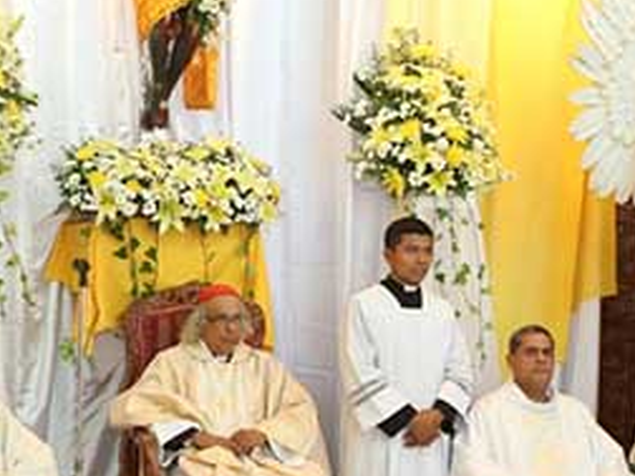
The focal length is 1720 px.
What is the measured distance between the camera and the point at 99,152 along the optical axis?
298 inches

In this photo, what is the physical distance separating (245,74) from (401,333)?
1941mm

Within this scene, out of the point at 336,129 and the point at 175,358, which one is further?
the point at 336,129

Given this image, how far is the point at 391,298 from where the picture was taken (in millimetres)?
7282

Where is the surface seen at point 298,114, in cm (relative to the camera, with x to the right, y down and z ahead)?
(-10, -62, 863)

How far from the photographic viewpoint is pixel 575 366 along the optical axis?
8503mm

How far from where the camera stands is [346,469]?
286 inches

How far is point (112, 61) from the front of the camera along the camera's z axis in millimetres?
8234

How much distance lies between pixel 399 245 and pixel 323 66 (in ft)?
5.57

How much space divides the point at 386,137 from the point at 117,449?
1.93 meters

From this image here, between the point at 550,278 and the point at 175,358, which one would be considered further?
the point at 550,278

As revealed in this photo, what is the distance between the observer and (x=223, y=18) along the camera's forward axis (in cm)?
819

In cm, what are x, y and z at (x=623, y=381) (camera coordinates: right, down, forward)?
(163, 76, 920)

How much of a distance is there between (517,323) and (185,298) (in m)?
1.77

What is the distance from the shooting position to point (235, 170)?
7.72 metres

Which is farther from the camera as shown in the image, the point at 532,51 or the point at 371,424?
the point at 532,51

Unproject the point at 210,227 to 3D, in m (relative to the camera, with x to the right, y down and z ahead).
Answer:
(-0.48, -0.04, 7.64)

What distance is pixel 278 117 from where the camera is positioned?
339 inches

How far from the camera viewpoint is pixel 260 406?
7132 mm

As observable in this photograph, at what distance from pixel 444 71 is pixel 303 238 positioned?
126 centimetres

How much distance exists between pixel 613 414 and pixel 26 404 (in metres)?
3.25
